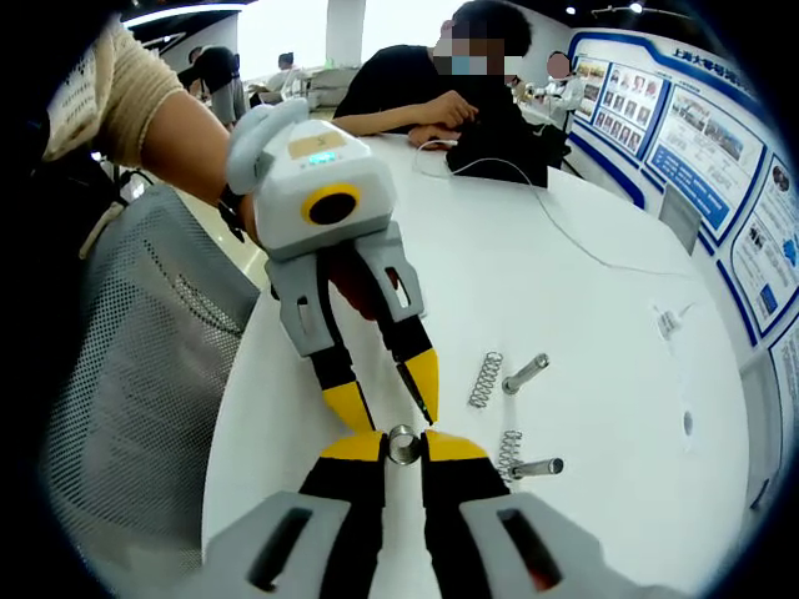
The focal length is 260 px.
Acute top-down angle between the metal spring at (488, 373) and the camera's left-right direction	62 deg
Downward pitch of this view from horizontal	53 deg
